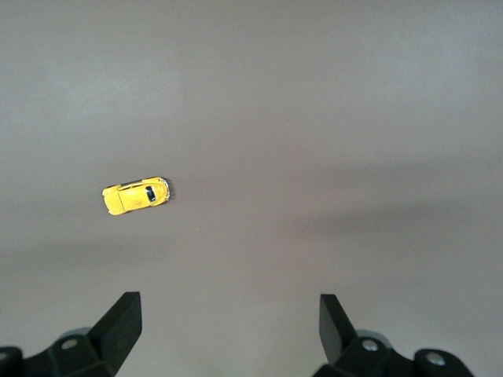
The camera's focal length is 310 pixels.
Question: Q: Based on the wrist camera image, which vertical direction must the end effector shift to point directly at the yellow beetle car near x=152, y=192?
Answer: up

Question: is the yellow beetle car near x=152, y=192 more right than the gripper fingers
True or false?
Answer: false

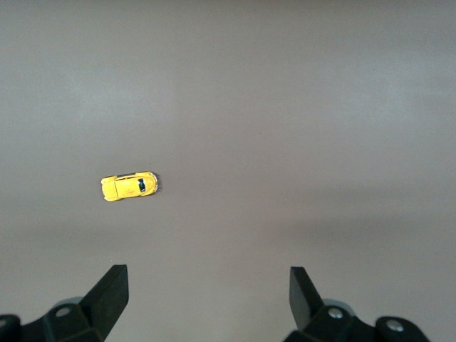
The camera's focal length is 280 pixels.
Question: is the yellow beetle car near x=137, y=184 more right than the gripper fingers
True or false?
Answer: false

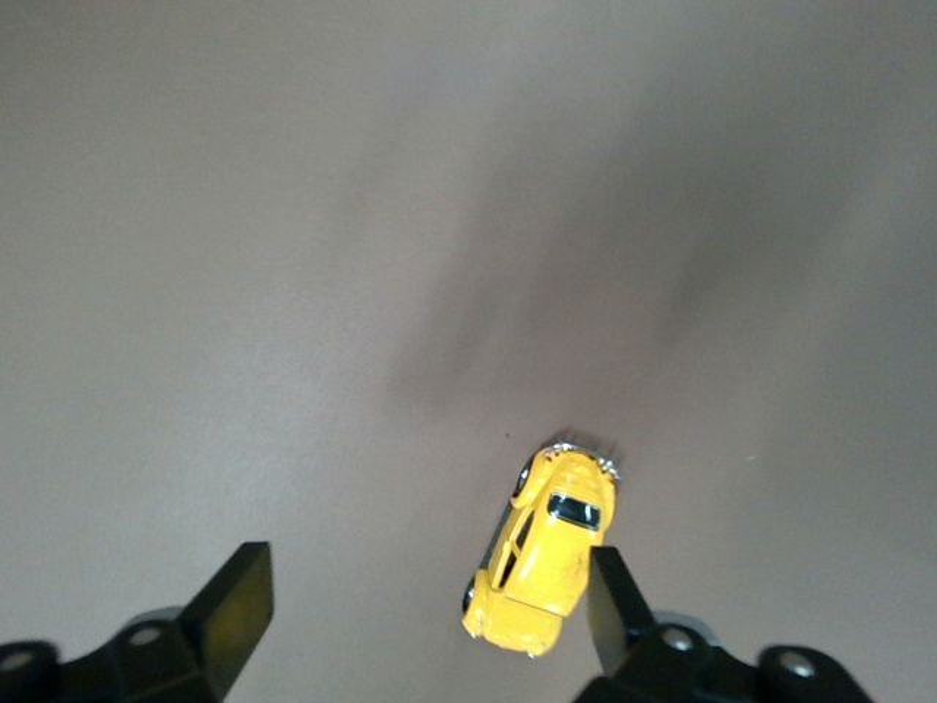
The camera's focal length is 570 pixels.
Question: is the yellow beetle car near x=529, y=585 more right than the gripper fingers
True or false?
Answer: true

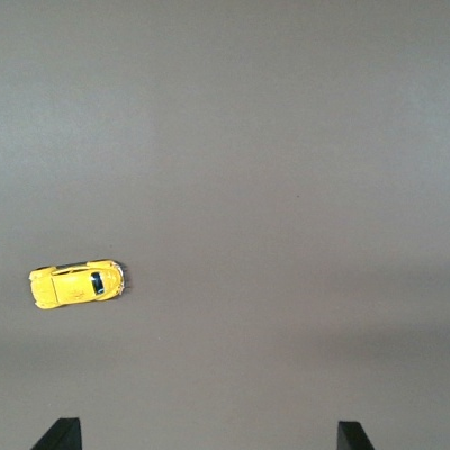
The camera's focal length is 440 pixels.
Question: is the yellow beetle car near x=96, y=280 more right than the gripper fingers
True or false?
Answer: false

